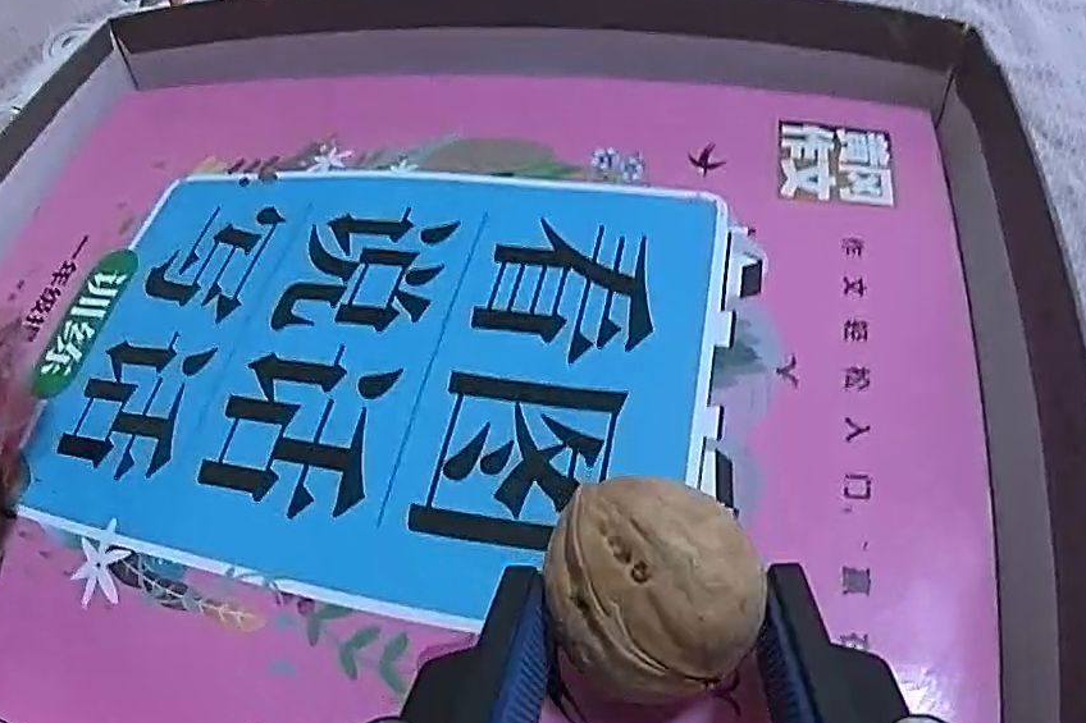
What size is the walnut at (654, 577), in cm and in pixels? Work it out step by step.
Physical span ≈ 3.2 cm
Opposite edges: (654, 479), (654, 701)
Span in pixels = 701 - 479 = 222 px
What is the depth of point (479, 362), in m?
0.164
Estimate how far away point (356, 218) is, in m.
0.190
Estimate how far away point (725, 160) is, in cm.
20.0
